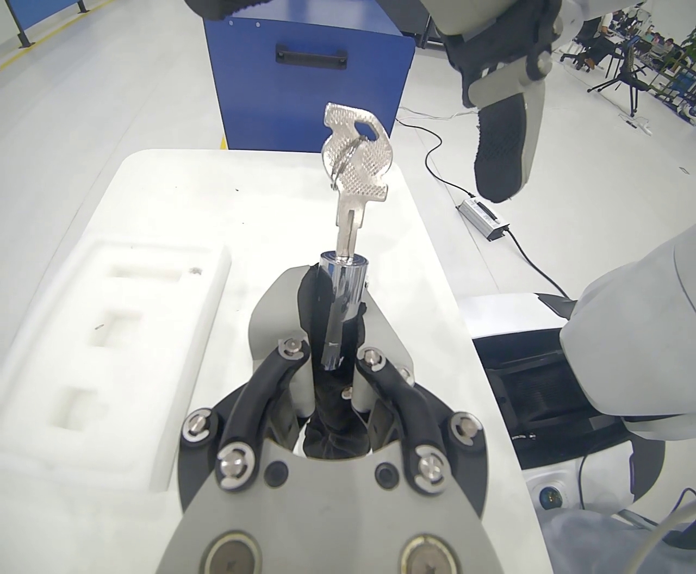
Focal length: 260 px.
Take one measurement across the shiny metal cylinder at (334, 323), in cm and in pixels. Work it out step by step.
True size ≈ 4.6 cm
Edges: (328, 370), (344, 259)
Size in pixels = √((344 − 328)² + (370 − 259)²) = 112 px
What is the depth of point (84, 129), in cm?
154.3
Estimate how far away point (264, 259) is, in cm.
42.2
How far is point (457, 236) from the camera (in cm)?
141.5
